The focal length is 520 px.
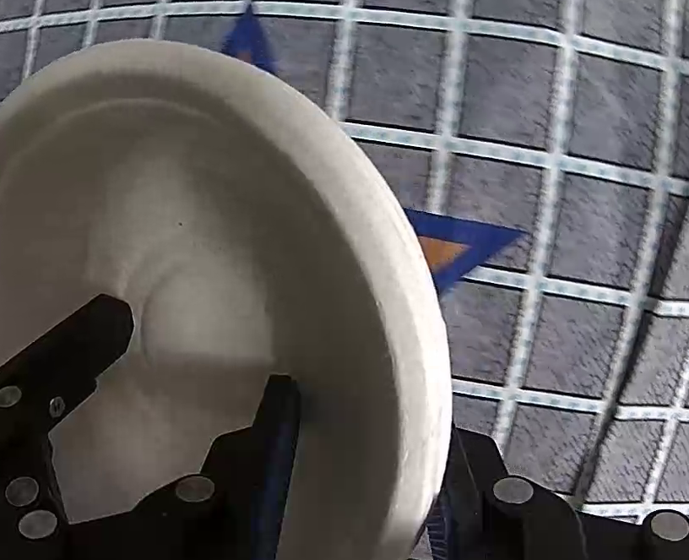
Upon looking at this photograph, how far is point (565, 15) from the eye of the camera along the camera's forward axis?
0.199m

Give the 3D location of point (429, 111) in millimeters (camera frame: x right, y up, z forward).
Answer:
(38, 74, 221)

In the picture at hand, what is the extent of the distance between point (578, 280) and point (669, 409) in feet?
0.292

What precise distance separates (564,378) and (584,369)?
0.011 meters

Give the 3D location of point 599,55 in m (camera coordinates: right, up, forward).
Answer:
(0.116, 0.100, 0.200)

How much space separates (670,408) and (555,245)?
0.109 meters

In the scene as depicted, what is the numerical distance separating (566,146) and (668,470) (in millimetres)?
183

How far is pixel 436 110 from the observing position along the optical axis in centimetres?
22.0

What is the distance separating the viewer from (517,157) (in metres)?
0.218

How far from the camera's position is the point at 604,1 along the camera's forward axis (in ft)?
0.624

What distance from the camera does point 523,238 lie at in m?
0.225

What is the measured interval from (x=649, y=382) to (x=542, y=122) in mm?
138

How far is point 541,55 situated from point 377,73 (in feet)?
0.247

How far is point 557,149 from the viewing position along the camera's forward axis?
214 millimetres

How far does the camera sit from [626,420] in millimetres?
231

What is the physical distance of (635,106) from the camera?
7.90 inches

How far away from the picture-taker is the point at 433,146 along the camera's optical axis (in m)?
0.224

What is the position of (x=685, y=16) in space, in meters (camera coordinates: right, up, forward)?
(0.158, 0.119, 0.180)
